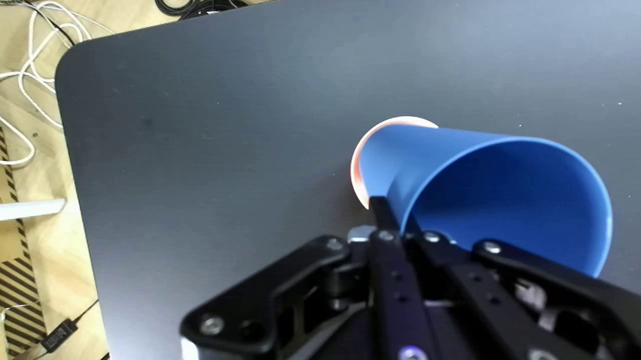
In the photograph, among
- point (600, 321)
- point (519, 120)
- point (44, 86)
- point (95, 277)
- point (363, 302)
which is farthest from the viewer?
point (44, 86)

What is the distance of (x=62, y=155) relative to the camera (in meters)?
1.265

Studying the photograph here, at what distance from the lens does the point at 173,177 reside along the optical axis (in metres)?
0.478

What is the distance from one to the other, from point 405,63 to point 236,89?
0.711 feet

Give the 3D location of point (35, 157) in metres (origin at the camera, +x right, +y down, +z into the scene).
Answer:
(-0.990, -0.086, 1.270)

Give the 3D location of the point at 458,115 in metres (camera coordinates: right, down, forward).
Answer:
(0.172, -0.083, 0.460)

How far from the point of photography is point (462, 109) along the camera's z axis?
0.460 metres

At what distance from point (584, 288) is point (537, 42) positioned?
0.450 meters

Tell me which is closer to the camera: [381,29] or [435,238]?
[435,238]

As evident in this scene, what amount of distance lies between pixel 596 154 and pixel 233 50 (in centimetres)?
47.2

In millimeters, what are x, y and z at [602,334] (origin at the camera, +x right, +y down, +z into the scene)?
(72, 39, 95)

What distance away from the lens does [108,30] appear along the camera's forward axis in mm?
1231

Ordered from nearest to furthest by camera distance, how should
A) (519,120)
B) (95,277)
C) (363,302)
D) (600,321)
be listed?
(600,321), (363,302), (519,120), (95,277)

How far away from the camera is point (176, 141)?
476 mm

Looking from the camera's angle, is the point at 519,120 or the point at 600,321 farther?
the point at 519,120

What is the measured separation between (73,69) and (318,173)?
34.6cm

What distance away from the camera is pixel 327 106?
46.7cm

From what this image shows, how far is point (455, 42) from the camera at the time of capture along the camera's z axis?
1.500 feet

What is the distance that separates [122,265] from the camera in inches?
19.11

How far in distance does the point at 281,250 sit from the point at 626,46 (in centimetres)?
49.6

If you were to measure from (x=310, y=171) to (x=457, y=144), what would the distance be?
324mm

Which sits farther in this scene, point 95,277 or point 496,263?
point 95,277

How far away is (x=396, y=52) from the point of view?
0.461 meters
